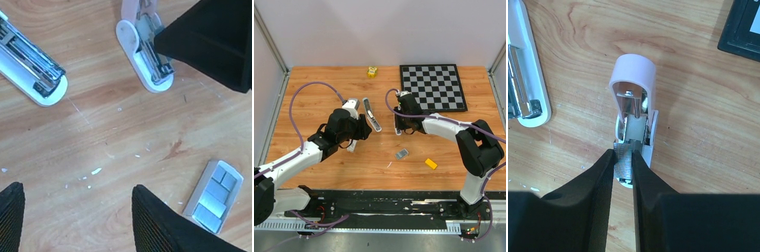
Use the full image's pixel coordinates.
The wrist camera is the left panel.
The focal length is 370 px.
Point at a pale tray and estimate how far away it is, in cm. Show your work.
Pixel: (215, 194)
Edges: (196, 186), (232, 204)
Apparent size = √((232 - 196)² + (204 - 186)²) = 40 px
Actual size ≈ 3.5 cm
Depth = focal length · actual size / apparent size = 370 · 3.5 / 40 = 32.4 cm
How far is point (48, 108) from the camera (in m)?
0.279
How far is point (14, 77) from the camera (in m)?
0.262
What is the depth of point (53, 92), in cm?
27.1
